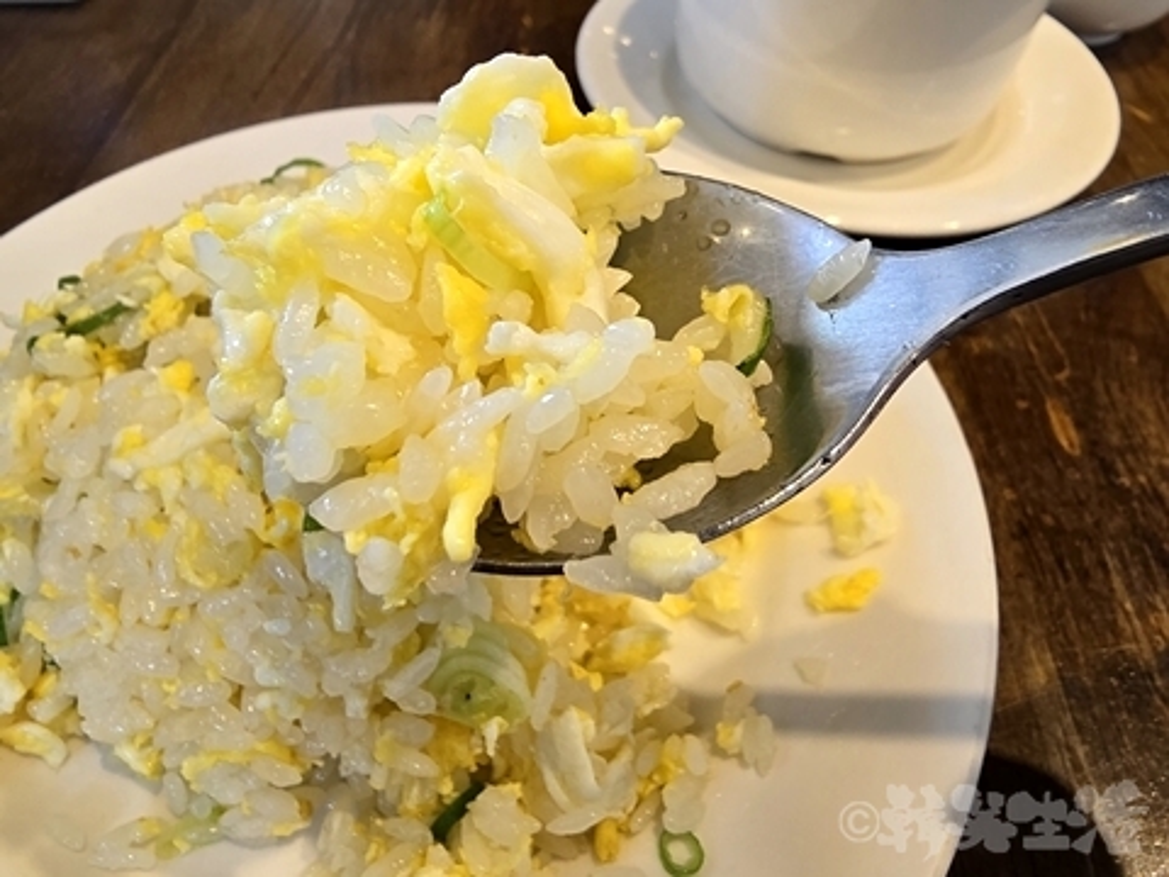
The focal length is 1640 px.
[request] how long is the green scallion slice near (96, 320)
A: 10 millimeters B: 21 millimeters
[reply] A: 10 millimeters
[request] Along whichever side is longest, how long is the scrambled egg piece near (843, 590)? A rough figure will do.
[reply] 10 millimeters
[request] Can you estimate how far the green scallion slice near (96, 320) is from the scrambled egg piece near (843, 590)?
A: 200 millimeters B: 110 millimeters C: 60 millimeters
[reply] B: 110 millimeters
